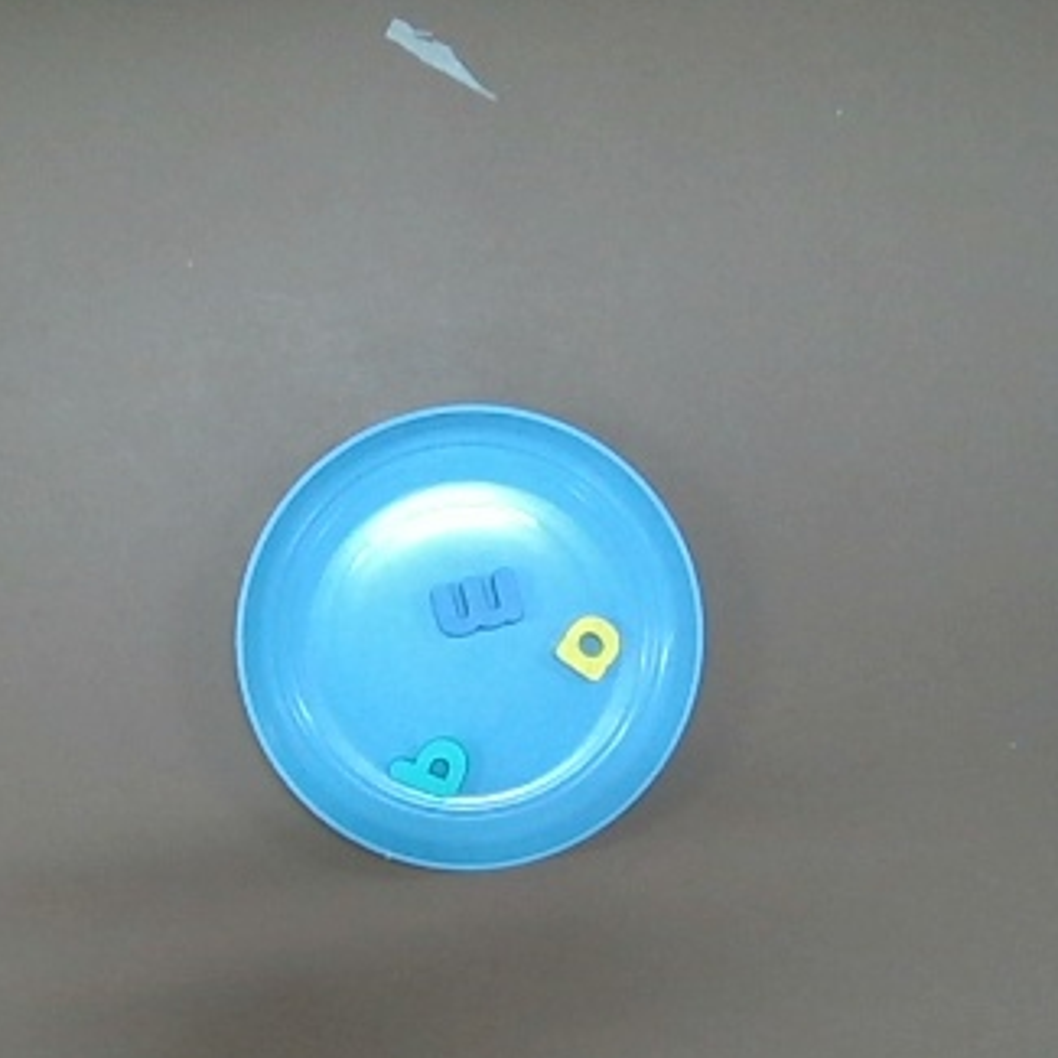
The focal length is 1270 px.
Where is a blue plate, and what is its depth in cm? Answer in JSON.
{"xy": [473, 594], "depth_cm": 54.9}
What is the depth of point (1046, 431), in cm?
55.1
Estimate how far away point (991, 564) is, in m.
0.556
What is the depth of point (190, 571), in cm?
55.6
